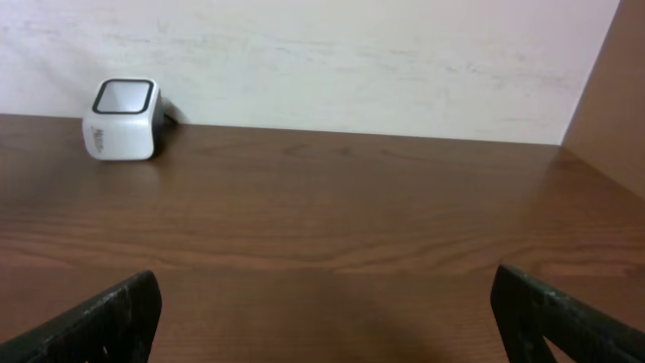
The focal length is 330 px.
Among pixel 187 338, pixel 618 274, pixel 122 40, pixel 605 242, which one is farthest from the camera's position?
pixel 122 40

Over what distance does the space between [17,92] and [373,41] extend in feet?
2.007

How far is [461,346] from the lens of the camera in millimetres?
261

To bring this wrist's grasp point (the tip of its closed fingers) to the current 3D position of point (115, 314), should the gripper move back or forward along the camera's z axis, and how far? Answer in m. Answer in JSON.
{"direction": "back", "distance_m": 0.021}

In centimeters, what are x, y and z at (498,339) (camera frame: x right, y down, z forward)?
(14.9, 13.2, 26.9)

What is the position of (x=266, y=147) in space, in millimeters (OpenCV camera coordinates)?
(-88, -54, 542)

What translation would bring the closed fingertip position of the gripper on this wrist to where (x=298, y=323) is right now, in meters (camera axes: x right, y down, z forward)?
(-0.017, 0.083, 0.174)

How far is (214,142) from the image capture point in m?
0.546

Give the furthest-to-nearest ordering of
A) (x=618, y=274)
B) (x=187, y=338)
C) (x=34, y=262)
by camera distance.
1. (x=618, y=274)
2. (x=34, y=262)
3. (x=187, y=338)

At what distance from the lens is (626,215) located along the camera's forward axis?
0.451 metres

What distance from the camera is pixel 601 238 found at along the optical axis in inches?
15.77

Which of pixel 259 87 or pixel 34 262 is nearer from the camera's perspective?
pixel 34 262

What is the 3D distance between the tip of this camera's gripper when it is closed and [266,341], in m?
0.187

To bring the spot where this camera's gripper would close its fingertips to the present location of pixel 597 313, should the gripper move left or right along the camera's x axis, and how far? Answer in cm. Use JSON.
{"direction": "right", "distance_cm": 5.7}

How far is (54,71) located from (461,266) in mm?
679

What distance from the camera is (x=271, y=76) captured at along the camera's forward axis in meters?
0.565

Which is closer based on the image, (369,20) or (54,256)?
(54,256)

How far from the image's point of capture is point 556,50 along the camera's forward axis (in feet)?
1.875

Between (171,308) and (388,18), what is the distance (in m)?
0.509

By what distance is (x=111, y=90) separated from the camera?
0.485 m

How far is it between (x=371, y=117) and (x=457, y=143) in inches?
6.80

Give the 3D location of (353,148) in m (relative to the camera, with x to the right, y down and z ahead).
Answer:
(0.058, -0.054, 0.564)

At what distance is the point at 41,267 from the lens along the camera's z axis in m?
0.297

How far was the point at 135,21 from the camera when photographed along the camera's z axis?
511 millimetres

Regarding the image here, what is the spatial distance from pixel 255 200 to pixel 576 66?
2.033 feet

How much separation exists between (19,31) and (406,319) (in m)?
0.688

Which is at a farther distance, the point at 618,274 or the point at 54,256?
the point at 618,274
